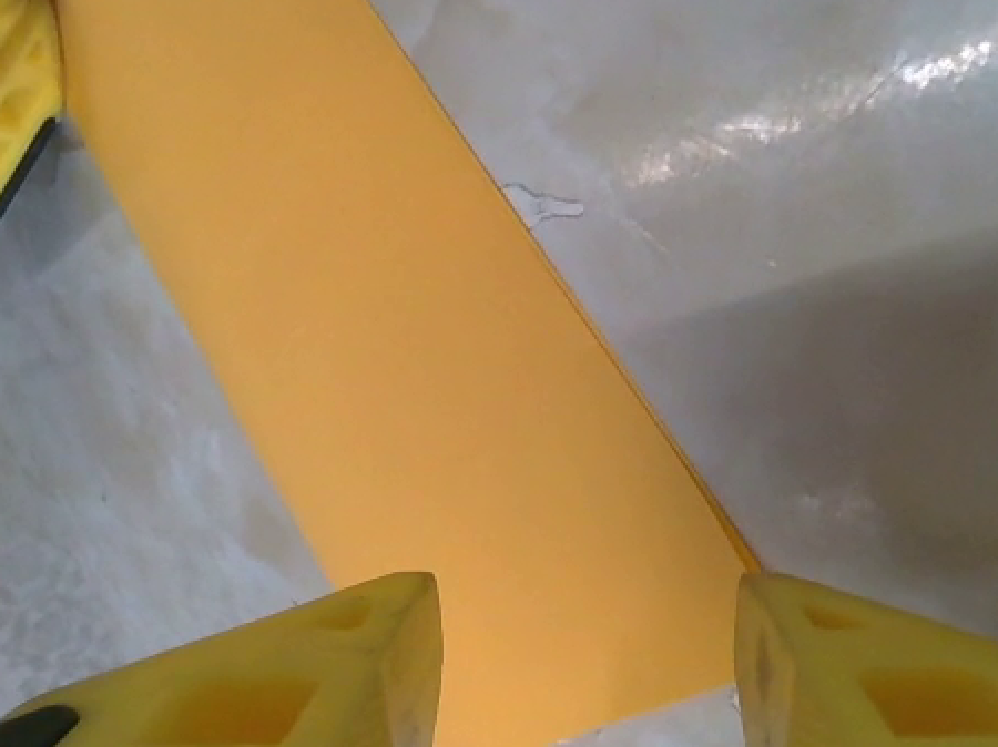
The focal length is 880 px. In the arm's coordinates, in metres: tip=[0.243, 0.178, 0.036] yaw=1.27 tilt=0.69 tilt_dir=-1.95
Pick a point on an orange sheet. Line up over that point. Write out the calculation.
Orange sheet: at (442, 422)
Spot straight below the gripper: (724, 494)
Gap right in the picture ≈ -0.054 m
Gap up in the picture ≈ -0.009 m, after correcting for the viewing angle (in raw pixels, the point is above the landing spot)
Picture right, in the arm's axes = (cos(yaw), sin(yaw)) = (cos(1.27), sin(1.27)) = (0.296, 0.955)
Picture up, in the arm's axes = (-sin(yaw), cos(yaw)) = (-0.955, 0.296)
Move = gap right × picture right + gap up × picture up = -0.054 × (0.296, 0.955) + (-0.009) × (-0.955, 0.296) = (-0.007, -0.054) m
Target = tip + move = (0.243, 0.178) + (-0.007, -0.054) = (0.236, 0.124) m
Length of the move = √((-0.007)² + (-0.054)²) = 0.054 m
Already lined up (within 0.02 m)? 0.054 ≥ 0.02, so no
